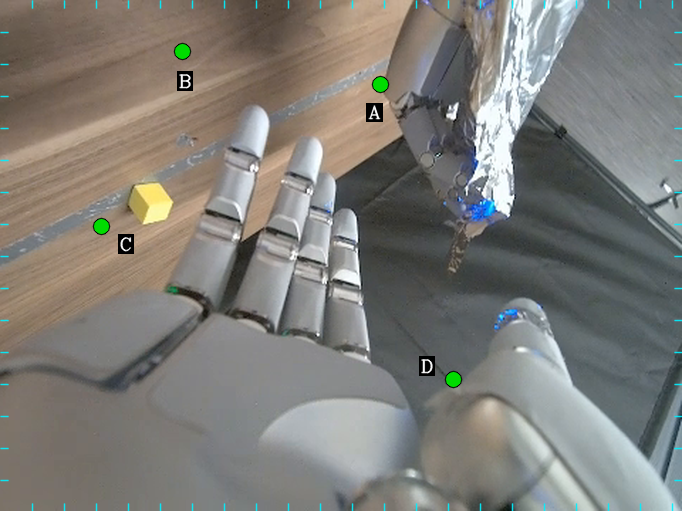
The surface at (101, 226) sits 30.7 centimetres from the camera.
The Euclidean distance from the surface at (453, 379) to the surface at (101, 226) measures 60.6 centimetres.
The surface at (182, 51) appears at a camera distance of 23.9 centimetres.
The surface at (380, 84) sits 52.4 centimetres from the camera.
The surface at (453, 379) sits 61.6 centimetres from the camera.
